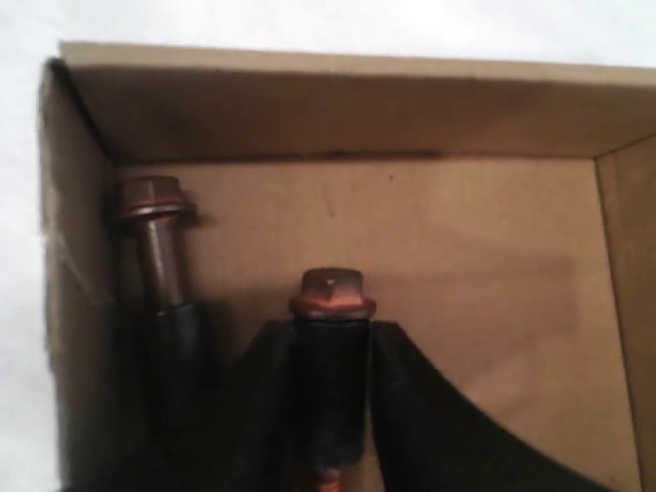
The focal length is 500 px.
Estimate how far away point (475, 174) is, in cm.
15.7
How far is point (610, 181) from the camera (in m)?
0.166
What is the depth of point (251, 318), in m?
0.130
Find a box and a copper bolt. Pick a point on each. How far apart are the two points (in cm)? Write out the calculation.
Box: pixel (486, 189), depth ≈ 15.8 cm
Copper bolt: pixel (154, 205), depth ≈ 11.3 cm
Offset across the image ≈ 8.8 cm
Depth offset = 15.8 - 11.3 = 4.5 cm
Distance = √(offset across the image² + depth offset²) = √(8.8² + 4.5²) = 9.9 cm
